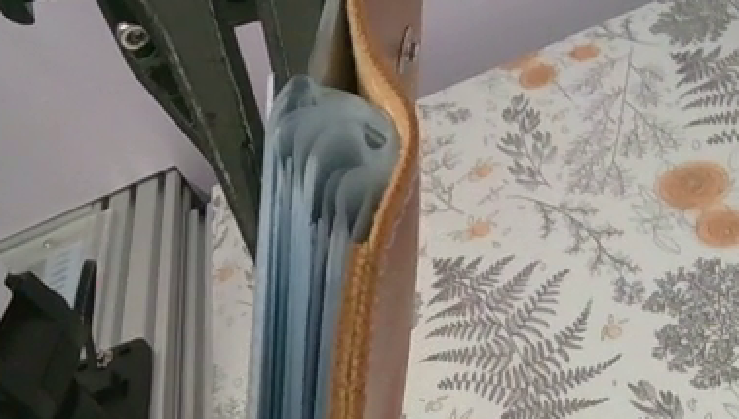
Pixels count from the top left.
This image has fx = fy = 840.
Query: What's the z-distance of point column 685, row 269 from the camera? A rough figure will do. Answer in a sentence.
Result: In camera coordinates, point column 685, row 269 has a depth of 478 mm.
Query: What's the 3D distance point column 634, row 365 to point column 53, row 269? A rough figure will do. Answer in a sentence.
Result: Between point column 634, row 365 and point column 53, row 269, the distance is 495 mm.
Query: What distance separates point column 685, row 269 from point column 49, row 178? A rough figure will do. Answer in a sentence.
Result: The actual distance between point column 685, row 269 and point column 49, row 178 is close to 545 mm.
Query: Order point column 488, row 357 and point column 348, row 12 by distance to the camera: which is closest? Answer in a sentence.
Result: Comparing point column 488, row 357 and point column 348, row 12, the smaller distance from the camera belongs to point column 348, row 12.
